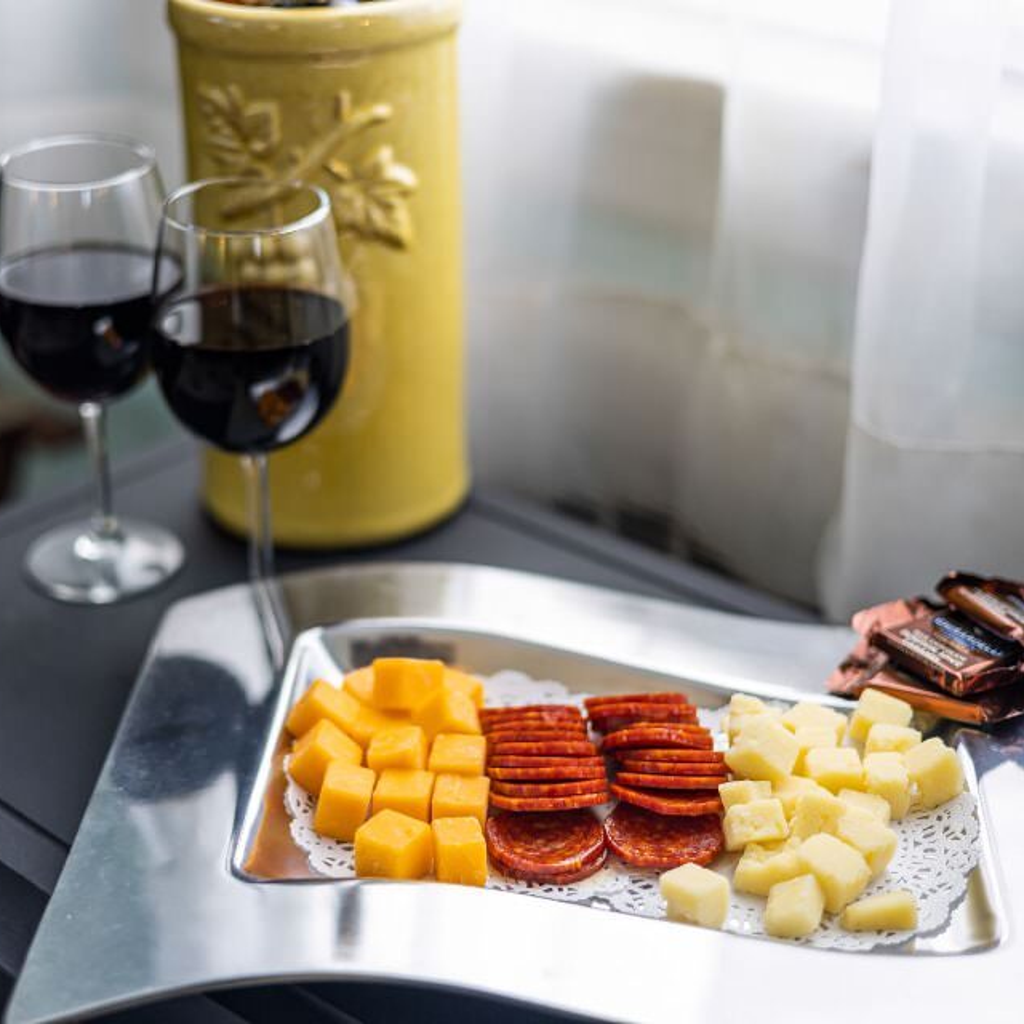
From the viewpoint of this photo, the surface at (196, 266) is 98.8 centimetres away.
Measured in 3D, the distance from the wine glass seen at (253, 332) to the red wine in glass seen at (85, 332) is 8.8 centimetres.
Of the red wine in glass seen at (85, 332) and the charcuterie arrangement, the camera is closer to the charcuterie arrangement.
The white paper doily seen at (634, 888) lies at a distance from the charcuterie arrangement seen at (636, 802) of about 3.9 centimetres.
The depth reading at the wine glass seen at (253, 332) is 99.3 centimetres.
